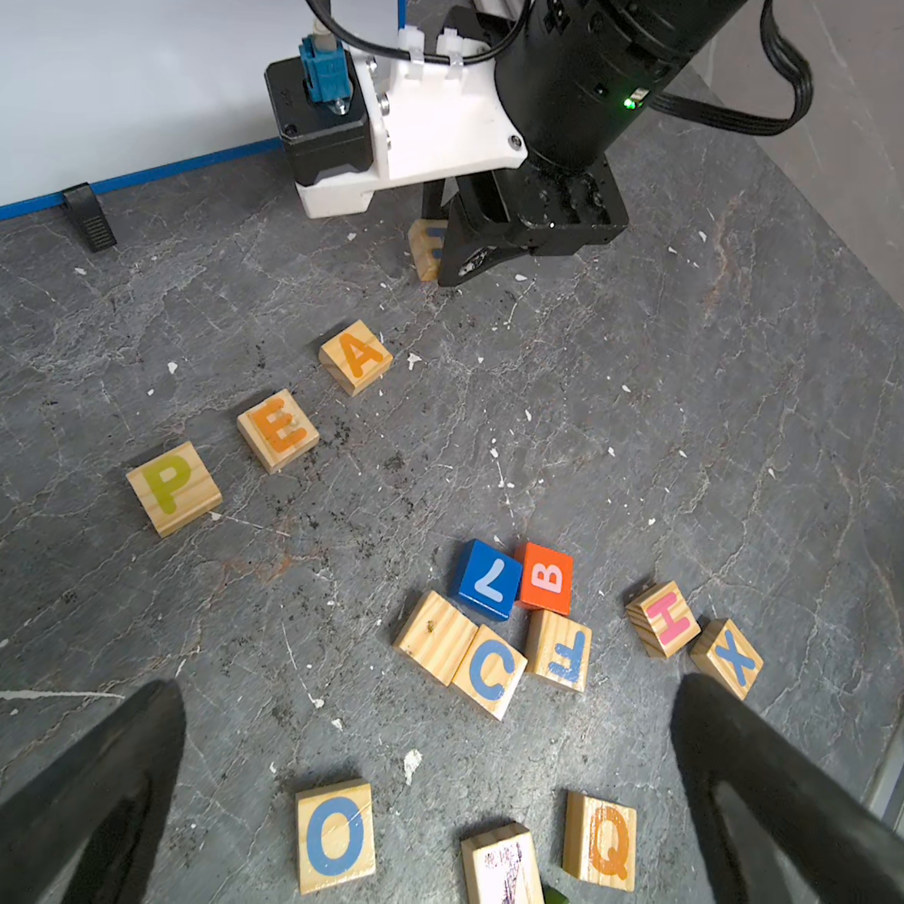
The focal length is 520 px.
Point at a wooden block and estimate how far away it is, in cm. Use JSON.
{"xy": [335, 809], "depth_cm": 20.8}
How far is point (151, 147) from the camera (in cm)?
27.4
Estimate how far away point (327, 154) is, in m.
0.186
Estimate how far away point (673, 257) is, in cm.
43.5
